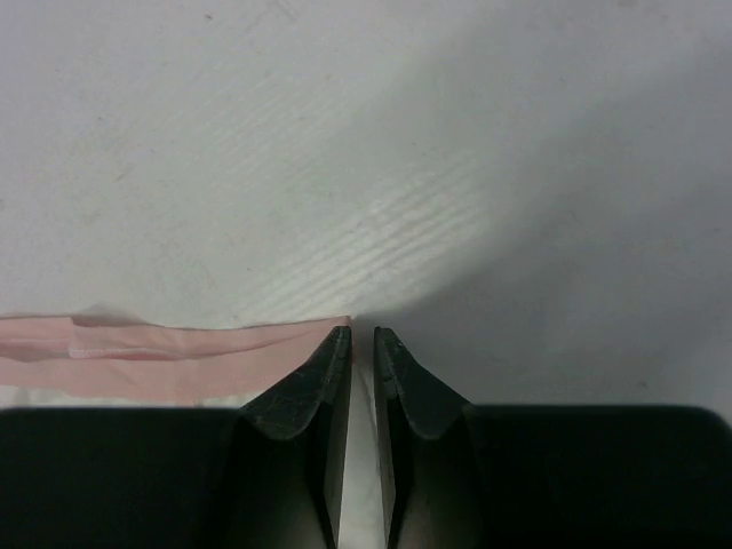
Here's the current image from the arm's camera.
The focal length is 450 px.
Prompt: Is it the case that point (487, 382) is closer to the camera than point (603, 516)?
Response: no

Prompt: Check if point (183, 94) is closer to camera than point (668, 455).
Response: no

Prompt: Tell me the distance from the viewpoint to point (554, 397).
Response: I'd estimate 13.8cm.

Prompt: what is distance of point (621, 295) to the camera
Response: Maybe 13.0cm.

Prompt: Distance of point (487, 382) relative to point (603, 516)?
Response: Looks like 11.9cm.

Prompt: Camera distance of point (509, 74)?
Response: The camera is 13.1cm from point (509, 74).

